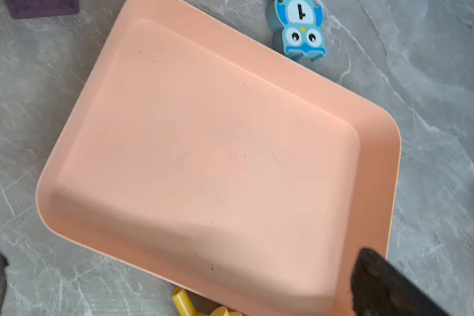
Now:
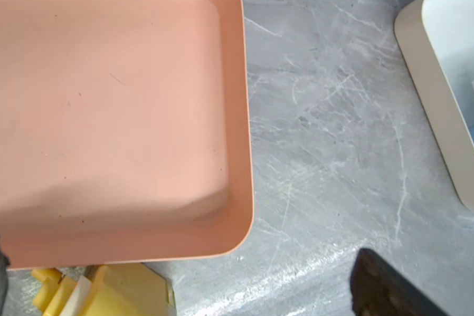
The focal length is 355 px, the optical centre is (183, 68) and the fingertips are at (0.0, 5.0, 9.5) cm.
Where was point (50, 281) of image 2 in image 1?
[232, 314]
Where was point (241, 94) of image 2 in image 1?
[381, 224]
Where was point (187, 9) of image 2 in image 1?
[338, 129]
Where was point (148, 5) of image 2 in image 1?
[311, 111]
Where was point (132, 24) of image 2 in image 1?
[296, 119]
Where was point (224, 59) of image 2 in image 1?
[356, 183]
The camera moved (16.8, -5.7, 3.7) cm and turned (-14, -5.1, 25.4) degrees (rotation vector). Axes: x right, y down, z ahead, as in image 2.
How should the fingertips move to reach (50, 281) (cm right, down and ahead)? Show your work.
In image 1: (232, 314)
Lens distortion: small
Corrected for the turn = (232, 314) rotated by (14, 5.1, -25.4) degrees = (331, 164)
Parallax in x = 331 - 50 = 281 px
Pixels from centre = 331 - 183 = 148 px
Depth = (focal length · move right - pixels from centre · move ahead) / parallax = (355 · 16.8 - 148 · 3.7) / 281 = (5964 - 547.6) / 281 = 5416.4 / 281 = 19.3 cm
Right of the camera ≈ -7.2 cm
Down from the camera ≈ 10.9 cm
Offset = (right, down, depth) - fingertips = (-7.2, 10.9, 19.3) - (0.0, 5.0, 9.5) = (-7.2, 5.9, 9.8) cm
Between the fingers? no
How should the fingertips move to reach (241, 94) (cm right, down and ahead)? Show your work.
In image 1: (381, 224)
Lens distortion: small
Corrected for the turn = (381, 224) rotated by (14, 5.1, -25.4) degrees = (445, 32)
Parallax in x = 445 - 241 = 204 px
Pixels from centre = 445 - 183 = 262 px
Depth = (focal length · move right - pixels from centre · move ahead) / parallax = (355 · 16.8 - 262 · 3.7) / 204 = (5964 - 969.4) / 204 = 4994.6 / 204 = 24.5 cm
Right of the camera = (x - centre x) · depth / focal length = (241 - 183) · 24.5 / 355 = 4.0 cm
Down from the camera = (y - centre y) · depth / focal length = (94 - 68) · 24.5 / 355 = 1.8 cm
Offset = (right, down, depth) - fingertips = (4.0, 1.8, 24.5) - (0.0, 5.0, 9.5) = (4.0, -3.2, 15.0) cm
Between the fingers? no
